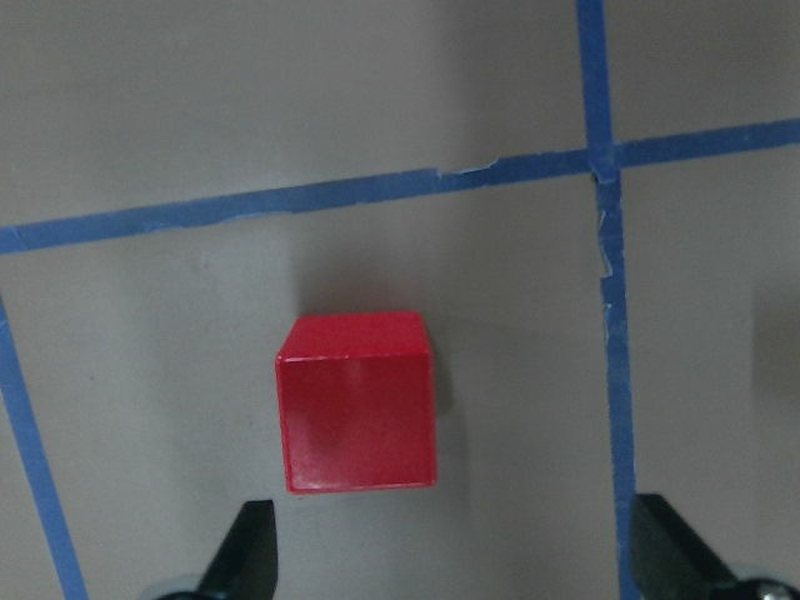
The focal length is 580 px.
Operator: Checking: how far is the red block from my camera right now?
Robot: About 0.181 m.
Operator: will need to grip the red block, how wide is it
Robot: About 0.048 m.
